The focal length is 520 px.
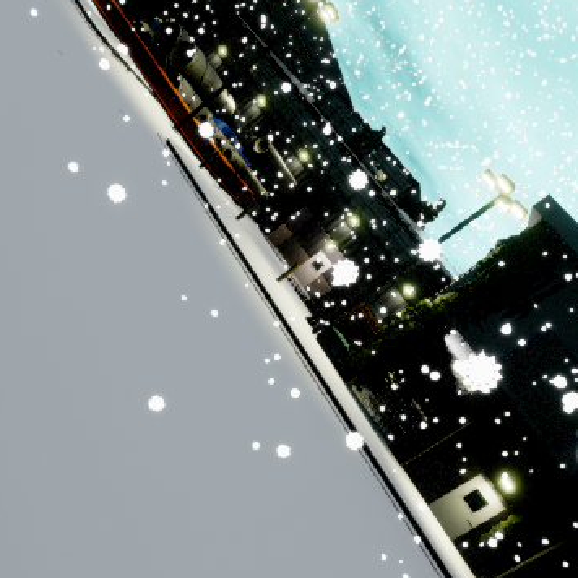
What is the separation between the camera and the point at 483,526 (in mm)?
19075

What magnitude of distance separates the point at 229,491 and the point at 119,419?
1981 millimetres

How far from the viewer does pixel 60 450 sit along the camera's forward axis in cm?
428

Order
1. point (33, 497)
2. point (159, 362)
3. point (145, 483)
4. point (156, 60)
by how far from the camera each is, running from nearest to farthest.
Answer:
1. point (33, 497)
2. point (145, 483)
3. point (159, 362)
4. point (156, 60)

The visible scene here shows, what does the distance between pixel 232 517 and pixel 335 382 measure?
13.7 meters

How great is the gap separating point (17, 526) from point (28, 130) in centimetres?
757

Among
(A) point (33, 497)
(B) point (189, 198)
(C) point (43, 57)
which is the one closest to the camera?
(A) point (33, 497)

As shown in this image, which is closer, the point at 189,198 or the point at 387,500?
the point at 387,500

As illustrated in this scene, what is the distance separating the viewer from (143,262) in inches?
384

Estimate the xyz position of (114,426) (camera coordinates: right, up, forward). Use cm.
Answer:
(-185, -146, 527)

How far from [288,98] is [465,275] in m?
22.9

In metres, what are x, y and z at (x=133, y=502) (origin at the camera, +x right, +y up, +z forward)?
(-1.48, -2.03, 4.66)

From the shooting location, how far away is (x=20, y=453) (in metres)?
3.86

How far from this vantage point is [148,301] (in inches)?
340

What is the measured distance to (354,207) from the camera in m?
34.9

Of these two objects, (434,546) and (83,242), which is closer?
(83,242)

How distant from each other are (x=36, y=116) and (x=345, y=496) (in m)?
9.99

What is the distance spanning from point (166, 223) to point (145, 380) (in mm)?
7662

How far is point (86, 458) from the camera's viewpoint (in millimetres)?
4510

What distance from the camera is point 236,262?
19334mm

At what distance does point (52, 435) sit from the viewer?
4331 mm

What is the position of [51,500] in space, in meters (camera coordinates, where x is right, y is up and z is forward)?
(-1.85, -1.65, 3.79)

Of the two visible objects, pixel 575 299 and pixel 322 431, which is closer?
pixel 322 431
